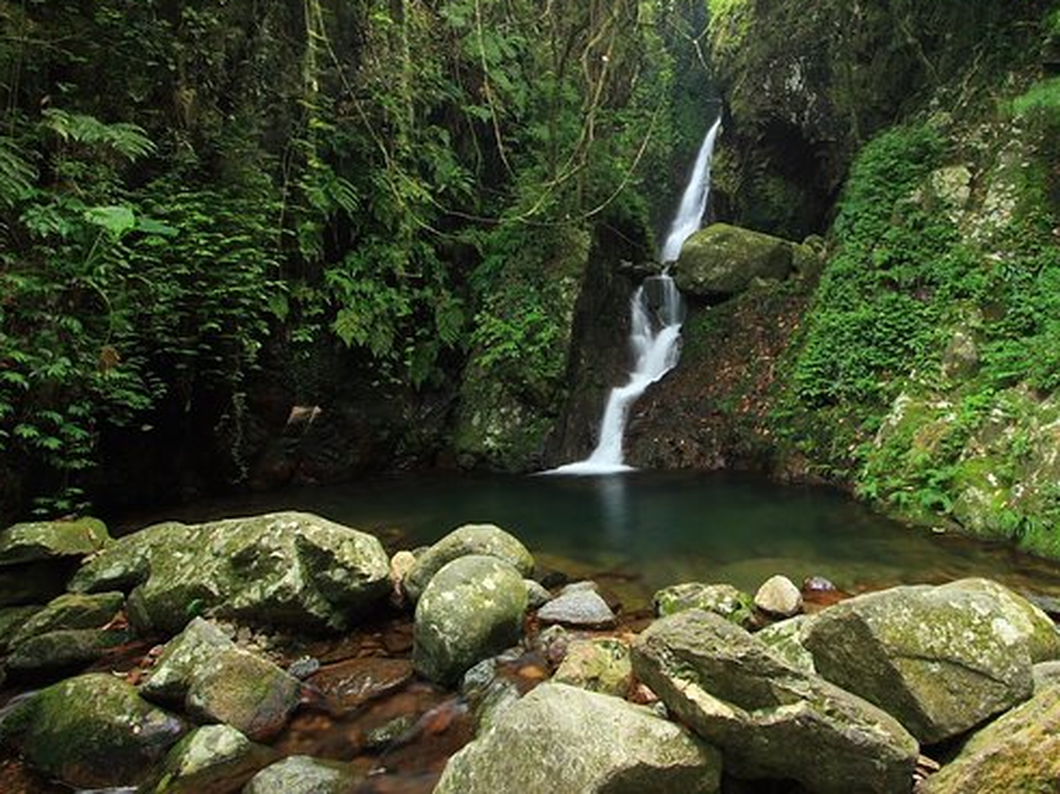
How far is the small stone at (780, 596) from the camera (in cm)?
469.5
